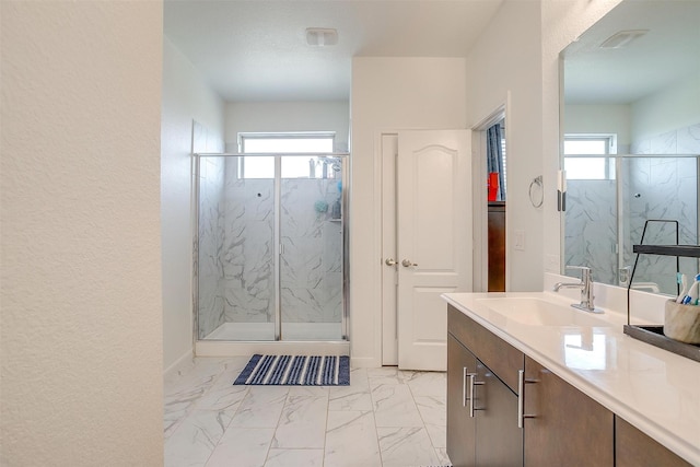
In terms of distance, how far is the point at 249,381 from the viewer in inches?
107

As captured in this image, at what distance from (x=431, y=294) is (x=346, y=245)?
3.22 feet

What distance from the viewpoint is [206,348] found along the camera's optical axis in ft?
10.9

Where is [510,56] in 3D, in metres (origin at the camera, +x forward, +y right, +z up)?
(2.20, 1.01, 1.12)

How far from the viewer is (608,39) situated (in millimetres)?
1446

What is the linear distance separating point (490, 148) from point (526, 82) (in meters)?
1.49

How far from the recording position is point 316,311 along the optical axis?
357 cm

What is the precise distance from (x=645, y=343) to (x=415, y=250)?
199 centimetres

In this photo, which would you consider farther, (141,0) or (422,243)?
(422,243)

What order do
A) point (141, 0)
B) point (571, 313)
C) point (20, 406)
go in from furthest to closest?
1. point (571, 313)
2. point (141, 0)
3. point (20, 406)

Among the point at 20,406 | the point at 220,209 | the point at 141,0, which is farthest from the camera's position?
the point at 220,209

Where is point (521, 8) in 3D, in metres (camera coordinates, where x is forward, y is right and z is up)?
(2.07, 1.02, 1.34)

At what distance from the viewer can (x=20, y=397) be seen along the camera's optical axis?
0.50m

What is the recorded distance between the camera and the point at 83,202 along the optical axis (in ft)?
2.07

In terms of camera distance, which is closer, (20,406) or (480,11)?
(20,406)

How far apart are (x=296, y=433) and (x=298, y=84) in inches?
126

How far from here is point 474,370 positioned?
4.54ft

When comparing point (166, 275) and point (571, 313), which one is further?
point (166, 275)

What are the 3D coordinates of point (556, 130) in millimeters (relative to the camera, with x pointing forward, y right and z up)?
(1750, 1032, 515)

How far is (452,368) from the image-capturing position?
1.65 metres

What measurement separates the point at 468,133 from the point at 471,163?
24 centimetres

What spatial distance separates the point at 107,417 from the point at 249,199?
9.95ft

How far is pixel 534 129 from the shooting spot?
192 cm
